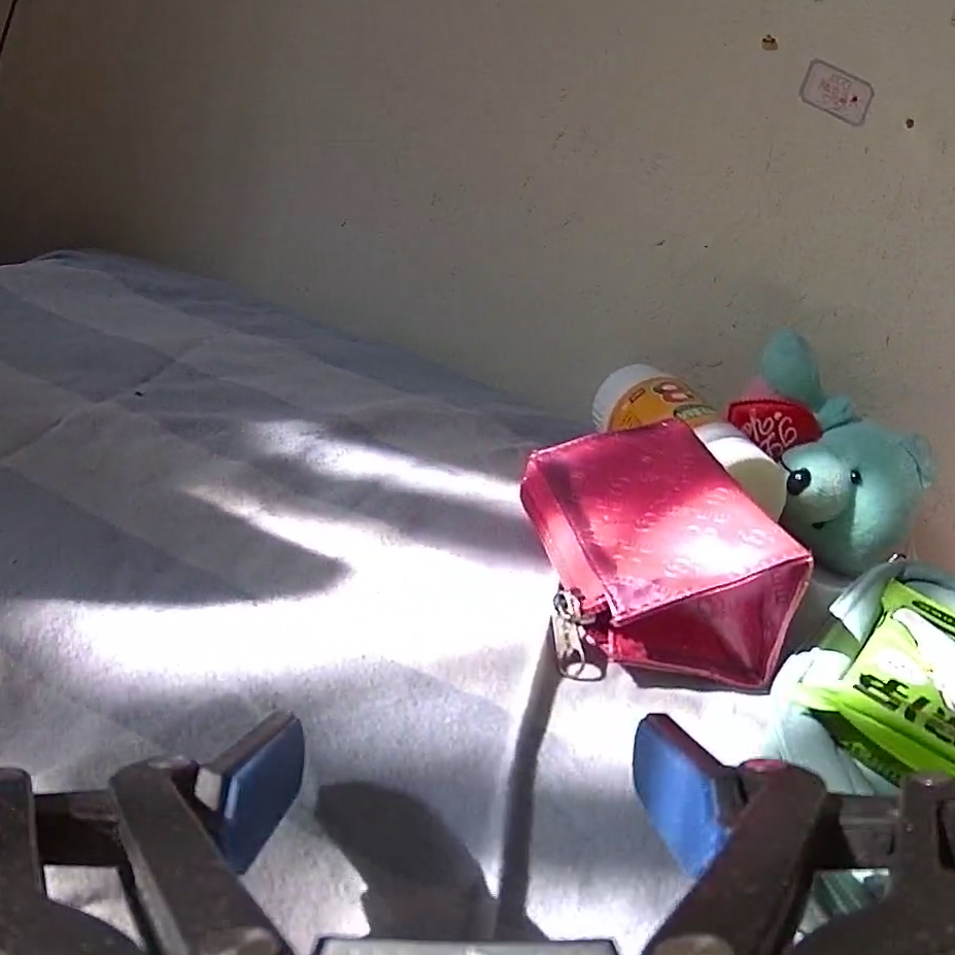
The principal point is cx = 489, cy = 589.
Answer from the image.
Compute the position of the red pouch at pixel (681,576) relative to the camera in cm. Axis convention: x right, y forward, z up.
[6.5, 22.3, -0.8]
Identify the teal teddy bear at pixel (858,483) and give its position relative to the camera as x, y, z in cm, using the axes x right, y forward, z up.
[17.9, 31.7, 3.0]
